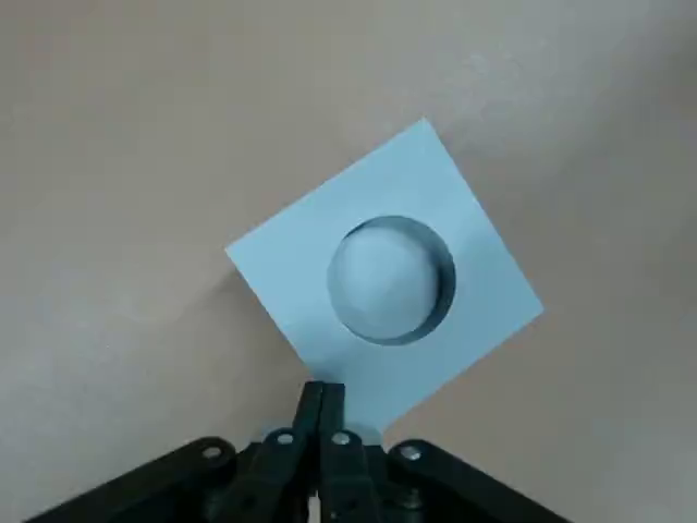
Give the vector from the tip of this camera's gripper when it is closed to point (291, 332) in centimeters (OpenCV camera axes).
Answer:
(-1.4, -2.7, 0.0)

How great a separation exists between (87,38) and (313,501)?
0.922 ft

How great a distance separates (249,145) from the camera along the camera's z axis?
232 mm

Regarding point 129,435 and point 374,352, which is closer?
point 374,352

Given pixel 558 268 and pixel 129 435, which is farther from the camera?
pixel 558 268

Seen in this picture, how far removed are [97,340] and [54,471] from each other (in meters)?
0.07

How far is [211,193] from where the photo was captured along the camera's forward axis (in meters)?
0.23

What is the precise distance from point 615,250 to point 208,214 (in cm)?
24.2

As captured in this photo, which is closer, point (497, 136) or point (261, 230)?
point (261, 230)

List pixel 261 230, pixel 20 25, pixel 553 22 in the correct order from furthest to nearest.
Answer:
pixel 553 22 > pixel 20 25 > pixel 261 230

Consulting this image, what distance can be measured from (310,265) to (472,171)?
0.14m

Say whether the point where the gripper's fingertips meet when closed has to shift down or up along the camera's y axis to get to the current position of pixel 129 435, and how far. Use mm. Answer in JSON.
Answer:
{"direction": "down", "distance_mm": 42}

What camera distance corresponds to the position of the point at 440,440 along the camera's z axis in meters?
0.25

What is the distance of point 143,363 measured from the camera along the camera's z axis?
0.23 m

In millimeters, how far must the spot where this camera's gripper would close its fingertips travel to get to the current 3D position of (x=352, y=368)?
16

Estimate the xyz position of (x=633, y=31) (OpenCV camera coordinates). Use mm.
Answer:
(169, -142, 251)

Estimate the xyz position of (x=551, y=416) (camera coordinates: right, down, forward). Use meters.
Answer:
(0.123, 0.091, 0.257)

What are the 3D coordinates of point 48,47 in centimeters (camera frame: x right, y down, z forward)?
(-15.8, -11.5, 21.9)

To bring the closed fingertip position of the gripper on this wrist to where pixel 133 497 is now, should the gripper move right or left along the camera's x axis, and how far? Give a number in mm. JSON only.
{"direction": "left", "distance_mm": 36}

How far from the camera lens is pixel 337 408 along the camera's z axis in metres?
0.13

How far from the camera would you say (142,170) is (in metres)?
0.23

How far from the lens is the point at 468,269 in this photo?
0.16 m

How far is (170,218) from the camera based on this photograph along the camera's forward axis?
0.23 m

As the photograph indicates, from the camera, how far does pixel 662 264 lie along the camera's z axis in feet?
0.85

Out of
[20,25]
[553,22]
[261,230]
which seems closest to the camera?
[261,230]

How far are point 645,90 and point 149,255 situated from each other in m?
0.31

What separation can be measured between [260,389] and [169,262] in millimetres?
87
